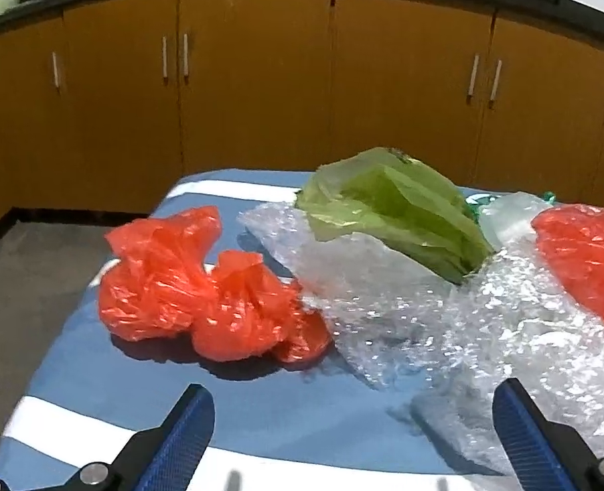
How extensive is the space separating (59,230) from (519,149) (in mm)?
1489

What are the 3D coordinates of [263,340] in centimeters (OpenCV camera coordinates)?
(-1.9, 4.6, 19.6)

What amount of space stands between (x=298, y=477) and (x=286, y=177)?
29.9cm

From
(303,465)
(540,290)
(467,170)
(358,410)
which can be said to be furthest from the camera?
(467,170)

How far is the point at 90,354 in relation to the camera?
0.216m

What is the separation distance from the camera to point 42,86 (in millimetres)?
1013

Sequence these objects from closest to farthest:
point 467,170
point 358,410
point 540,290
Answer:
point 540,290 → point 358,410 → point 467,170

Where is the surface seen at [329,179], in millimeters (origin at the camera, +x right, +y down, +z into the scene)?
(14, -33, 205)

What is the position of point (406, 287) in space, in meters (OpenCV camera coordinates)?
(0.050, 0.020, 0.193)

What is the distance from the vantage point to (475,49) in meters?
0.839

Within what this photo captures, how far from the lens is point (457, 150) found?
986 millimetres

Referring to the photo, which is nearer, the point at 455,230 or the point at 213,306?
the point at 455,230

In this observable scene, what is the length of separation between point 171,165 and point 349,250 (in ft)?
3.357

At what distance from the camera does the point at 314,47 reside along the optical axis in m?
0.900

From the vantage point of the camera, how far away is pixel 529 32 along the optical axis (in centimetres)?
78.7

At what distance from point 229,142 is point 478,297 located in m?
0.990

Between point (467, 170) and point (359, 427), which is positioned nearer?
point (359, 427)

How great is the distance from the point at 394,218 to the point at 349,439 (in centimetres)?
10.5

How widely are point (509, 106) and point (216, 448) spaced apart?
1.016 meters

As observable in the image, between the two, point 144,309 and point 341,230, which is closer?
point 341,230

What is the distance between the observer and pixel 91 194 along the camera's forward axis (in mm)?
1204

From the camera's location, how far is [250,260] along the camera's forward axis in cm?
20.4

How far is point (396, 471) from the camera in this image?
16.1 centimetres
